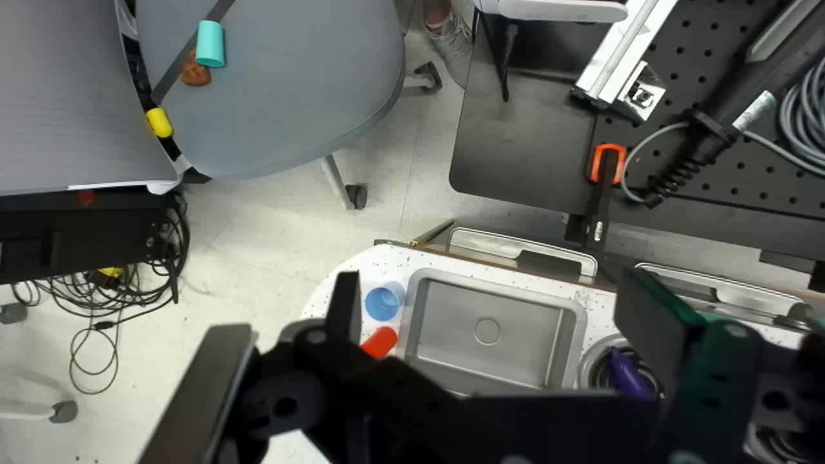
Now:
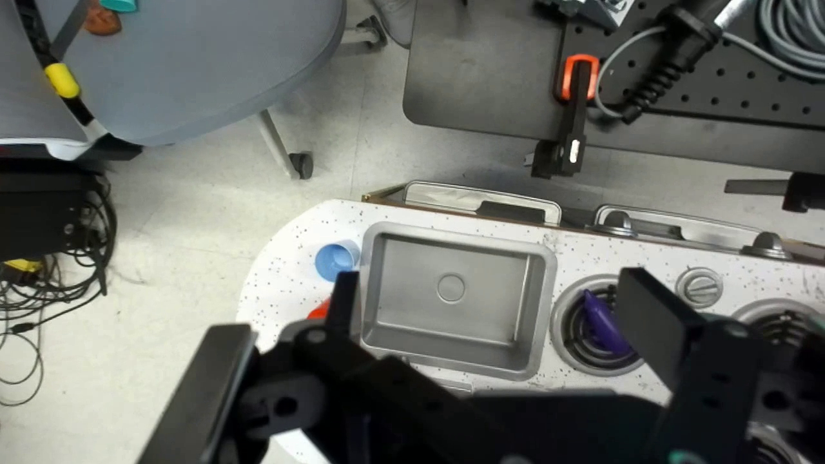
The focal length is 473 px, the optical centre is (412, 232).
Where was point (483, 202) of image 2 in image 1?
[522, 251]
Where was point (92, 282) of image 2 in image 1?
[165, 289]
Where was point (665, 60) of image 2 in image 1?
[686, 154]
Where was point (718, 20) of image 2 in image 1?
[736, 123]
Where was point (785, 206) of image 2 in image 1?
[810, 287]
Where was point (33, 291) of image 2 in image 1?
[115, 294]
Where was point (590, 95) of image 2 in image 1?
[616, 180]
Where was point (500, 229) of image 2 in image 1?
[535, 283]
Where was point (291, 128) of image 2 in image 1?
[348, 161]
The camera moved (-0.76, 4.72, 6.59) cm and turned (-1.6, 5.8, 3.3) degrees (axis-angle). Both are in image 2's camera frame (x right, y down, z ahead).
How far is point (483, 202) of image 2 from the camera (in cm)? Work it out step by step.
Match in image 1: (522, 251)
Lens distortion: small
Without the rotation = (522, 251) rotated by (1.6, -5.8, -3.3) degrees = (473, 233)
Shift in y = 233 - 202 = 31 px
Pixels from centre = 233 - 232 = 1 px
Depth = (focal length * move down - pixels from centre * move ahead) / shift = (473 * 4.72 - 1 * 6.59) / 31 = (2232.56 - 6.59) / 31 = 2225.97 / 31 = 71.8 cm
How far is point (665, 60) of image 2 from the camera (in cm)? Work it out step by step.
Match in image 1: (686, 154)
Lens distortion: small
Without the rotation = (686, 154) rotated by (1.6, -5.8, -3.3) degrees = (622, 131)
Shift in y = 131 - 60 = 71 px
Pixels from centre = 131 - 232 = -101 px
Depth = (focal length * move down - pixels from centre * move ahead) / shift = (473 * 4.72 - (-101) * 6.59) / 71 = (2232.56 - (-665.59)) / 71 = 2898.15 / 71 = 40.8 cm
